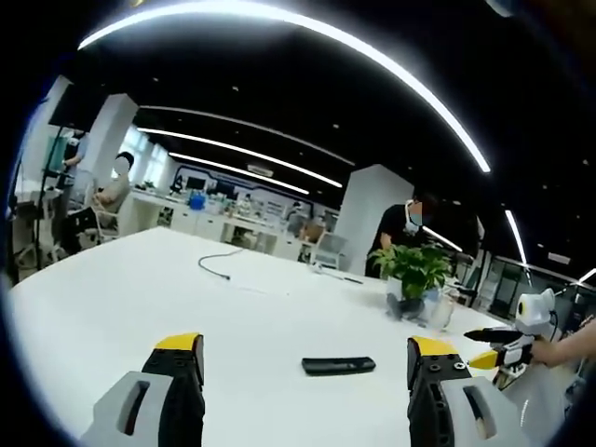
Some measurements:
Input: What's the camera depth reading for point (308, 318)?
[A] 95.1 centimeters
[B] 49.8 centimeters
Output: B
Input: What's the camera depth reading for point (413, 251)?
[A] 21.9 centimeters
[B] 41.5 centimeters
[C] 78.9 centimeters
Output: C
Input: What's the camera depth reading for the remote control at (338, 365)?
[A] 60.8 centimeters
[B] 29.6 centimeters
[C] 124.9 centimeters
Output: B
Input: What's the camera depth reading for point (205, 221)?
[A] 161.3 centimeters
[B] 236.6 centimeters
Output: B
